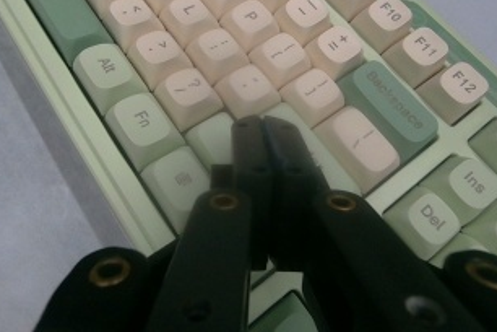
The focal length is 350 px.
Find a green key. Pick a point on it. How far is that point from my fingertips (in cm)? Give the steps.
Where the fingertips would meet: at (259, 157), depth: about 11.2 cm
Green key: at (377, 93), depth: about 12.3 cm
Forward = object depth - fingertip depth = 12.3 - 11.2 = 1.1 cm
Right of the fingertips: about 4.2 cm
Down from the fingertips: about -2.1 cm
Straight-line distance = sqrt(forward^2 + right^2 + down^2) = sqrt(1.1^2 + 4.2^2 + (-2.1)^2) = 4.8 cm
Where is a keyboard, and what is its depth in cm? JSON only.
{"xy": [181, 36], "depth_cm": 12.9}
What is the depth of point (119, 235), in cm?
12.2
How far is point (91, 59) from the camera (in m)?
0.117
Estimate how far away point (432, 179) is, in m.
0.117
